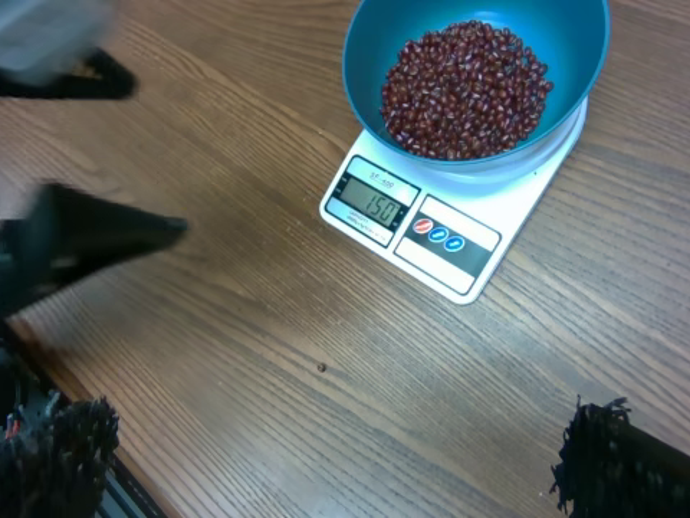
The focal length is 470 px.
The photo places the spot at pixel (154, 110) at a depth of 50.9 centimetres.
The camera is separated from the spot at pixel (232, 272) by 44.1 centimetres.
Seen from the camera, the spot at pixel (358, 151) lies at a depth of 39.9 centimetres.
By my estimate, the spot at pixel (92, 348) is 47.8 centimetres from the camera.
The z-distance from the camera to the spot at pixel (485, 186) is 35.8 centimetres.
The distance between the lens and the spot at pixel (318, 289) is 41.2 centimetres.
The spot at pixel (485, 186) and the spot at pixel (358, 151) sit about 11.0 centimetres from each other.
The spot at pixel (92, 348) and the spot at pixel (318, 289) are 25.4 centimetres apart.
